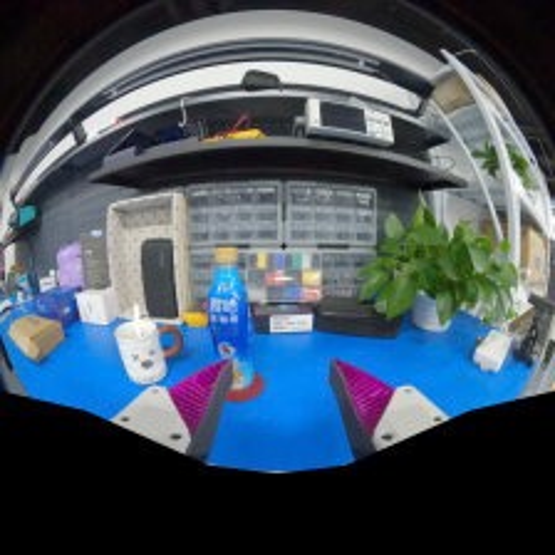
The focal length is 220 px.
Guess how far the leafy green plant at 442,261 is from the lens. Round it. Answer: Looks like 0.31 m.
Give the depth of the spot at pixel 434,318 relative to the camera. Round it. Answer: 0.45 m, roughly.
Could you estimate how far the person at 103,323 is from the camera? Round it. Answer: This photo doesn't show any person.
